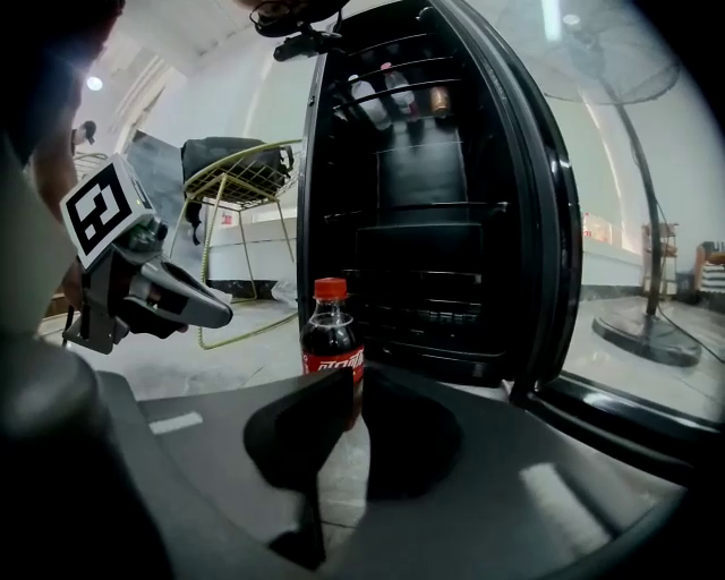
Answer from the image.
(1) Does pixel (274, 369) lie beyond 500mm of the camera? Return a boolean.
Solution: False
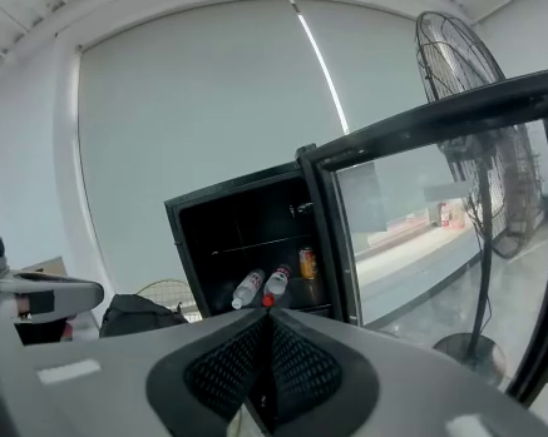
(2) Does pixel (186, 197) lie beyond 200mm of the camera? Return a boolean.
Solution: True
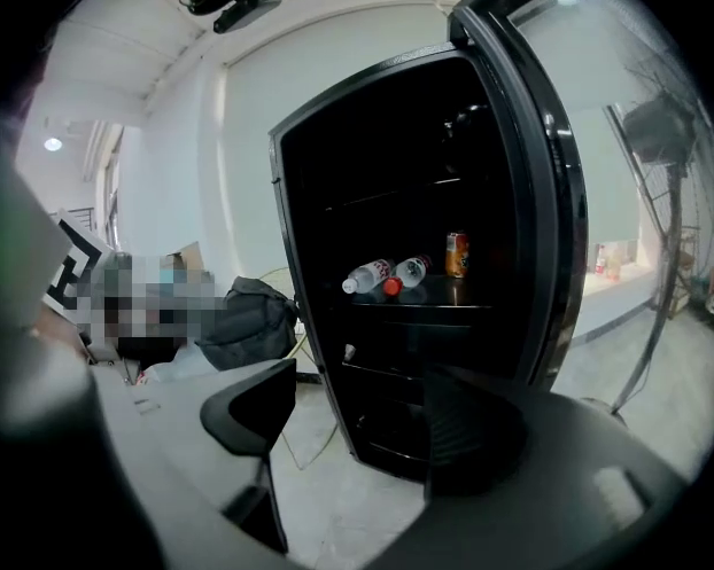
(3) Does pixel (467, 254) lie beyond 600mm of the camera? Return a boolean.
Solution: False
